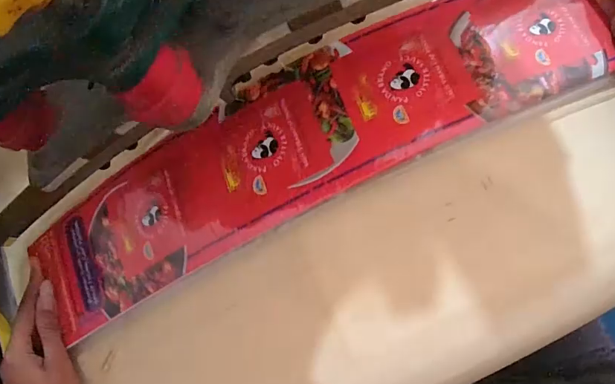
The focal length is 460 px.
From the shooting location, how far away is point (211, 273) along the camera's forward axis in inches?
12.75

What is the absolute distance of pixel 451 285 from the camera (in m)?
0.281

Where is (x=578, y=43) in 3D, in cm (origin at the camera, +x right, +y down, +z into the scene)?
(17.9, -11.0, 26.7)

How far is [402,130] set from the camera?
0.960ft

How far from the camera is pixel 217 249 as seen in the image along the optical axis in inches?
12.69

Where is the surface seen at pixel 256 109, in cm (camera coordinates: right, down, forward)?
(-4.0, -5.9, 32.9)

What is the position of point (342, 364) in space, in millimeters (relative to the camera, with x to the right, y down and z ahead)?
(20, 116, 296)

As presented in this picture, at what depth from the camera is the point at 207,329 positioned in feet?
1.059

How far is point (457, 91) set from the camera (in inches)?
11.24

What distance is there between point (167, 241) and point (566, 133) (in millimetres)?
294

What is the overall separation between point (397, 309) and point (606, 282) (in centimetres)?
14.6

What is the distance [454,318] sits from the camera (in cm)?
27.9

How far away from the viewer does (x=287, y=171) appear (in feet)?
1.024

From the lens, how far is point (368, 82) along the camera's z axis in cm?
30.6
